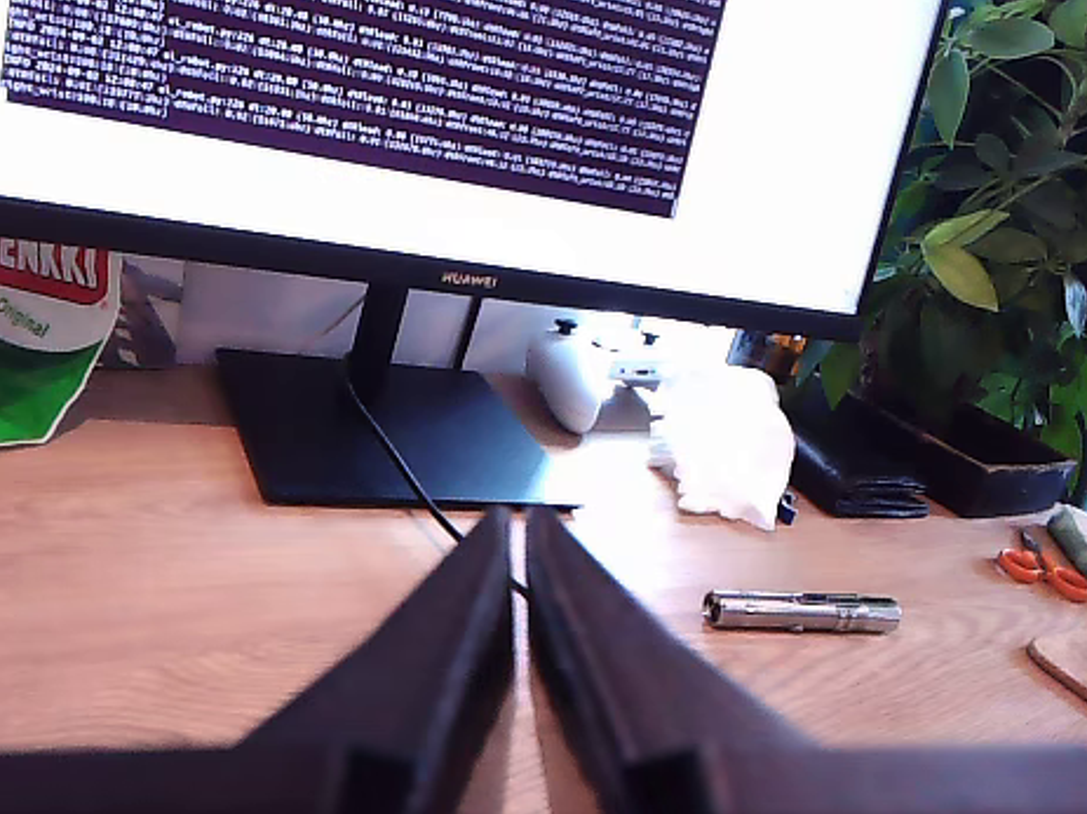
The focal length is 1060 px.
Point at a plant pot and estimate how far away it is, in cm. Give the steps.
Position in the image: (977, 463)
Endpoints: (862, 409), (1051, 503)
Span in pixels = sqrt((1051 - 862)^2 + (503 - 409)^2) = 211 px
Actual span: about 15.0 cm
Depth = focal length * actual span / span in pixels = 1060 * 15.0 / 211 = 75.4 cm
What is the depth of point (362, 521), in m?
0.537
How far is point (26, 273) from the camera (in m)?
0.575
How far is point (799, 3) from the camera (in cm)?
60.0
